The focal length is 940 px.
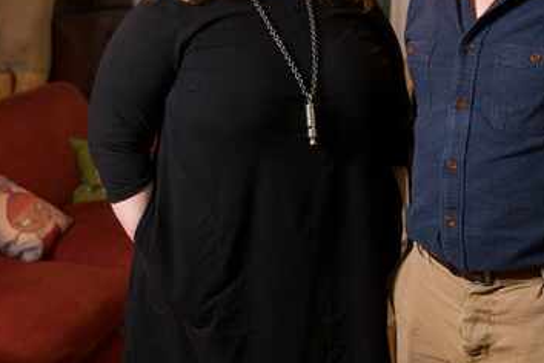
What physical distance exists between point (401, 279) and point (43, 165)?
2.04 metres

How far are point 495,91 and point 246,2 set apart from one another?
413 millimetres

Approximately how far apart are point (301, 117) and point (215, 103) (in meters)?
0.13

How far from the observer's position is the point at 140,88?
1.46 m

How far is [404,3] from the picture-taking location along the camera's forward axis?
4.76 m

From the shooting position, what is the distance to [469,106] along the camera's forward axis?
4.30 ft

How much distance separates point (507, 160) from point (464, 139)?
0.07 metres

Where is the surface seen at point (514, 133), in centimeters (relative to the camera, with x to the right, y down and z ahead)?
(33, -7, 128)

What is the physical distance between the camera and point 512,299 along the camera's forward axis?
1326 mm

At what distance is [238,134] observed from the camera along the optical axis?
1.40 m

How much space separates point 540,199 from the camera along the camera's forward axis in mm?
1284

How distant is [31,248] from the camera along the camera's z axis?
283 cm

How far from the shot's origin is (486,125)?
1302mm

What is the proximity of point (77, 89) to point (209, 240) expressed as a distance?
260 cm

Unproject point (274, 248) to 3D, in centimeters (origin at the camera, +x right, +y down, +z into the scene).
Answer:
(0, 10, 144)

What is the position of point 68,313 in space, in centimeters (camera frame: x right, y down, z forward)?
(-52, 33, 244)

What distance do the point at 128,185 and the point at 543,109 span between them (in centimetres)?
67

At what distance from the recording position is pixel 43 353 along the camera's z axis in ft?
7.43
